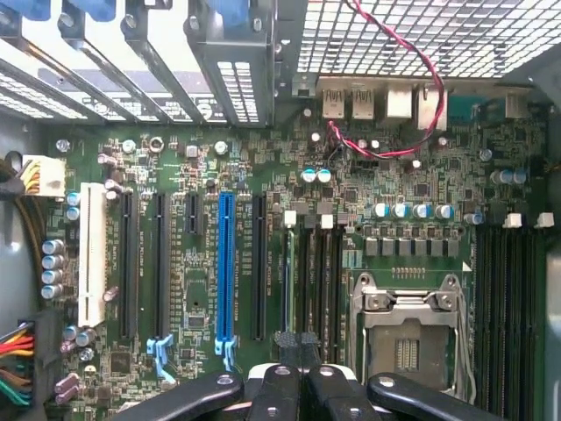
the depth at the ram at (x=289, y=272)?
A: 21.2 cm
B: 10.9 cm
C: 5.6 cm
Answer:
A
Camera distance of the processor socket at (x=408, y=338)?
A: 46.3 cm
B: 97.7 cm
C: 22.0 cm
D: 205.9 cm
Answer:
C
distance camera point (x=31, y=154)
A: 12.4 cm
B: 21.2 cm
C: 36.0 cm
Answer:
B
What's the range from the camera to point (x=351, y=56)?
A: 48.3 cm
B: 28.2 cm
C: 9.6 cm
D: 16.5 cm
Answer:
D
